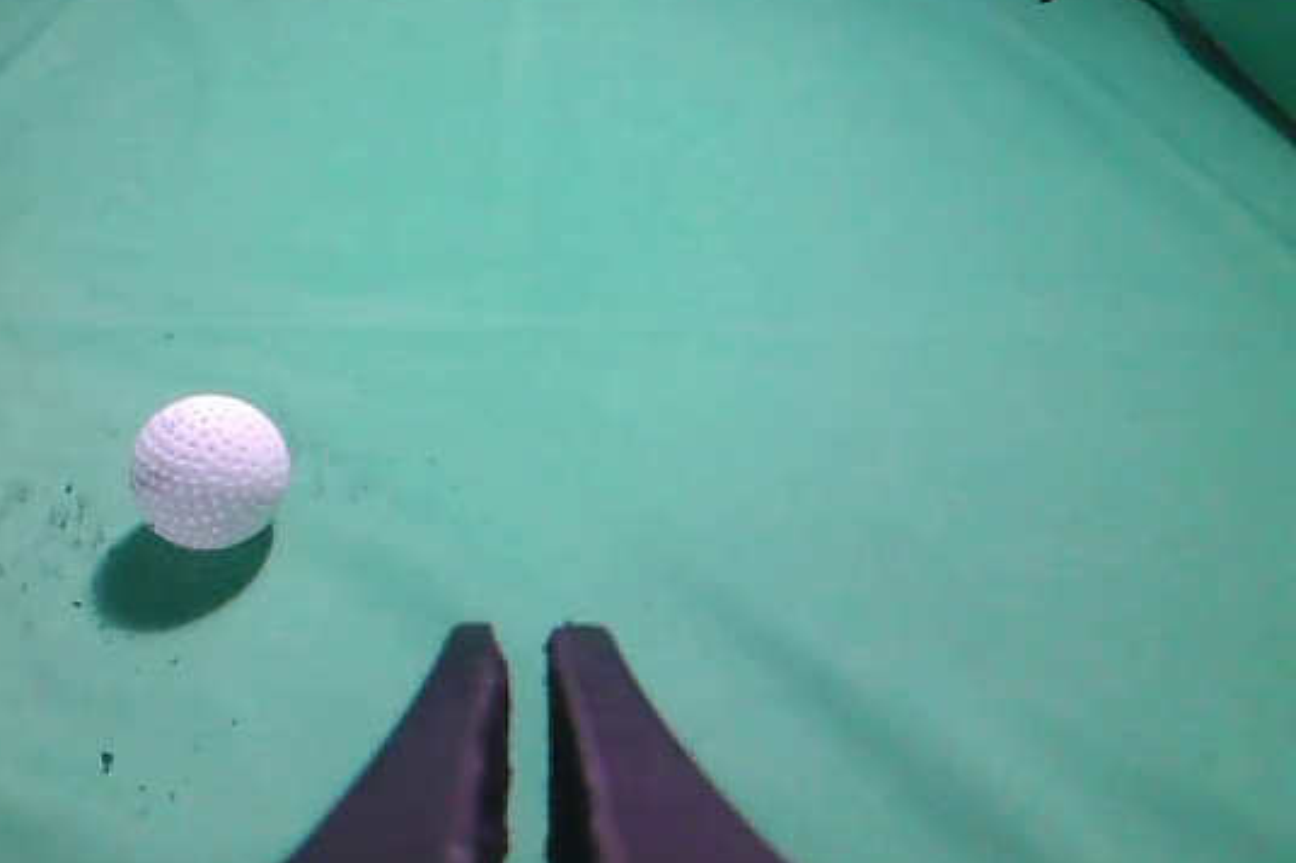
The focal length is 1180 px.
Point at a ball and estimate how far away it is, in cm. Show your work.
Position in the image: (211, 472)
Edges: (131, 472), (291, 472)
Size in the image = 291 − 131 = 160 px
Real size ≈ 3.9 cm
Depth = focal length × real size ÷ size in the image = 1180 × 3.9 ÷ 160 = 28.8 cm
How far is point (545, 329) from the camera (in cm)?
39.1
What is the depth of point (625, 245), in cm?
43.2
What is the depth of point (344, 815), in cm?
8.1
